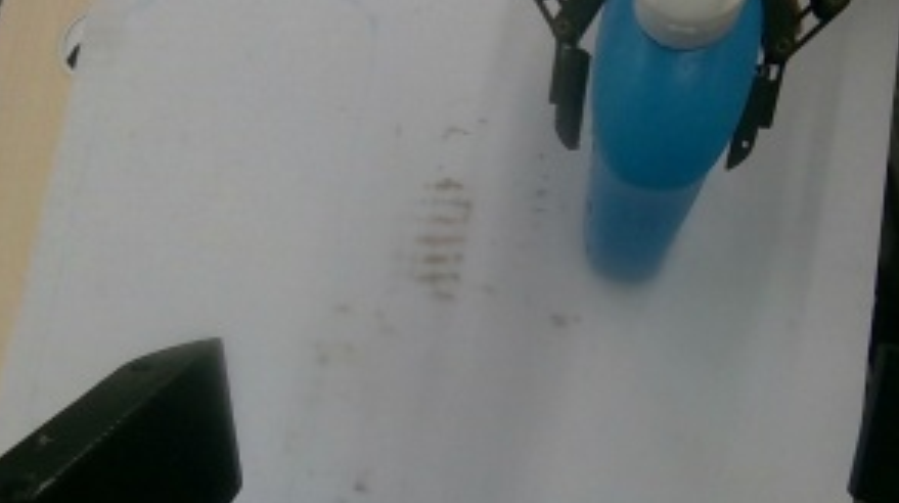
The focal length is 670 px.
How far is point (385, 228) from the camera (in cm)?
39.6
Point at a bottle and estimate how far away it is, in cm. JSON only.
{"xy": [679, 19], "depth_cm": 19.4}
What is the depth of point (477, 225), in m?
0.388
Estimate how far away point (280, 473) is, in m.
0.383
